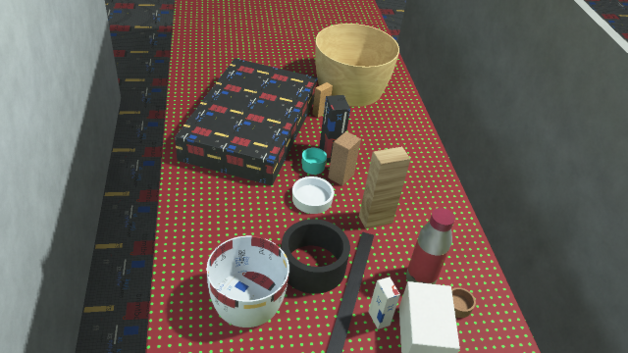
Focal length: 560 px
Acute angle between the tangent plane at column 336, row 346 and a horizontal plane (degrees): 0 deg
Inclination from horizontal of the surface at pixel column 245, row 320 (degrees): 81 deg
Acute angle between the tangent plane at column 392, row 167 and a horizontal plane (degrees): 89 deg
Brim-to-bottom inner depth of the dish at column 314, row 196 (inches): 0.6 inches
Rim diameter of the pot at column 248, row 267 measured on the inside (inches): 3.9 inches
